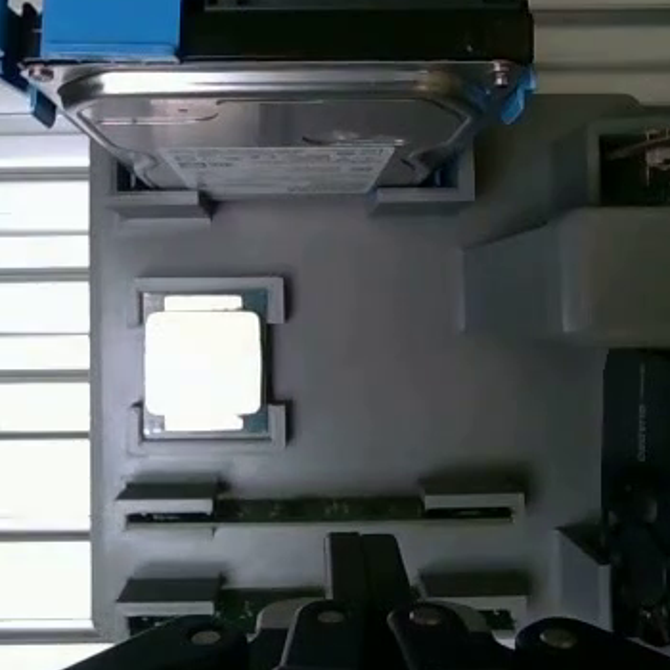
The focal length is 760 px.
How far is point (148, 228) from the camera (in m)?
0.291
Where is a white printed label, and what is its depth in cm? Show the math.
Pixel: (347, 167)
Edge pixels: (177, 172), (384, 170)
Size in the image = √((384 − 177)² + (172 − 170)²) = 207 px
True size ≈ 6.2 cm
Depth = focal length × true size / size in the image = 760 × 6.2 / 207 = 22.8 cm
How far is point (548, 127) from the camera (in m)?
0.294
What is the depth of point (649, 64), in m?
0.299
